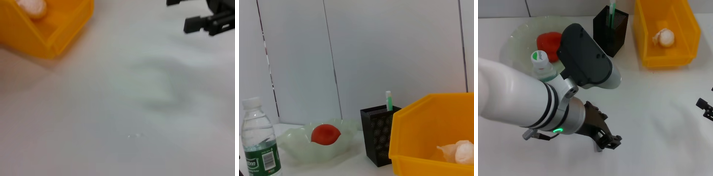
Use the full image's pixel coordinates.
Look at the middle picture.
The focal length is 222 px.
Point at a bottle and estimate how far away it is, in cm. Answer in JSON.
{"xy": [259, 146], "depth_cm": 41.6}
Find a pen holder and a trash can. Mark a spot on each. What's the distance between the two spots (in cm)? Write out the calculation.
Pen holder: at (380, 140), depth ≈ 45.3 cm
Trash can: at (422, 146), depth ≈ 44.0 cm
Difference across the image ≈ 8.2 cm
Depth difference = 45.3 - 44.0 = 1.3 cm
Total distance = √(difference across the image² + depth difference²) = √(8.2² + 1.3²) = 8.3 cm
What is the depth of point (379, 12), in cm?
59.9
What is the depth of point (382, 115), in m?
0.450
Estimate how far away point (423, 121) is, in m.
0.451
